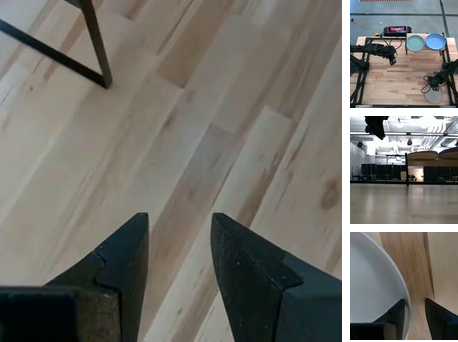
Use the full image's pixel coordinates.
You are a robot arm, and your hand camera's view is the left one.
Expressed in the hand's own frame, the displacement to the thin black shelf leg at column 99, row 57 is 6.1 cm to the left, 5.9 cm up and 19.3 cm forward.
